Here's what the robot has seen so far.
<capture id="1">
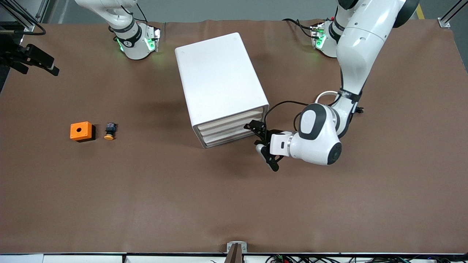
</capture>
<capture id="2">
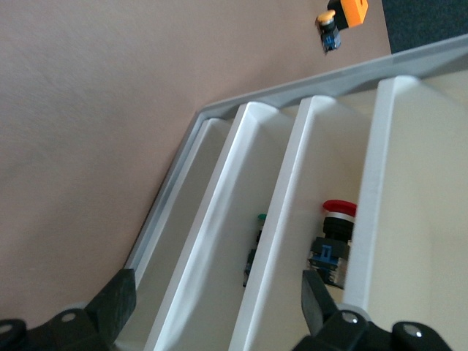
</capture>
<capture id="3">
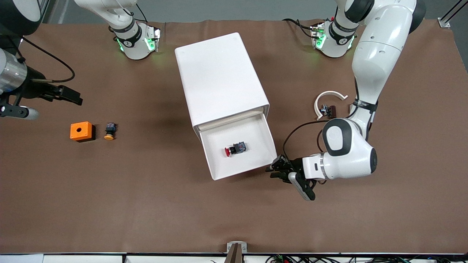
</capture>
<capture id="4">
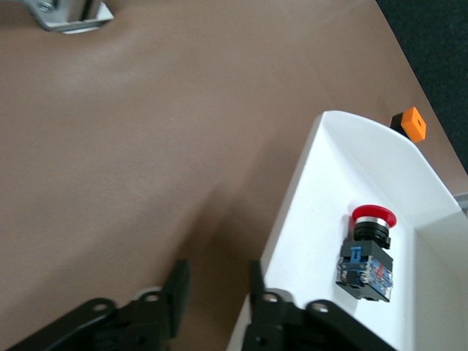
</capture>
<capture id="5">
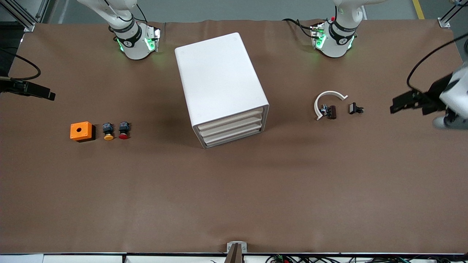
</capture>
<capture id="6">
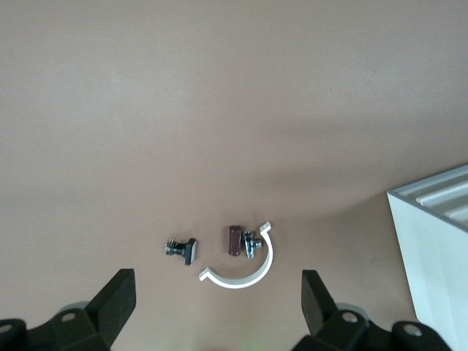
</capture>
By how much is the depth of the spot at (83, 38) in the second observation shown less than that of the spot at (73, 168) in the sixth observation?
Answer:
0.329 meters
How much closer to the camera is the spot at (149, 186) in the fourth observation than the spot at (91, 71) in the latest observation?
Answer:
0.224 meters
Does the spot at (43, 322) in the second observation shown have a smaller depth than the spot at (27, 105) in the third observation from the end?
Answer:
yes
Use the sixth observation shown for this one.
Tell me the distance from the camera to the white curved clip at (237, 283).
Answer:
0.646 meters
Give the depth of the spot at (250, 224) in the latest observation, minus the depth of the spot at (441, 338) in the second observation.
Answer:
0.534 meters
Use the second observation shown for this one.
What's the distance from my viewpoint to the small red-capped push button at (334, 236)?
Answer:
0.272 meters
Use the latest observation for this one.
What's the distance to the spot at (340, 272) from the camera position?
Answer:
0.666 meters
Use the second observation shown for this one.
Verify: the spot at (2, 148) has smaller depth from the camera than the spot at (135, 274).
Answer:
yes
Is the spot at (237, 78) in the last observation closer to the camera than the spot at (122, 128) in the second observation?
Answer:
no
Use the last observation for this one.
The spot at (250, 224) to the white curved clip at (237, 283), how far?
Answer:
0.142 meters
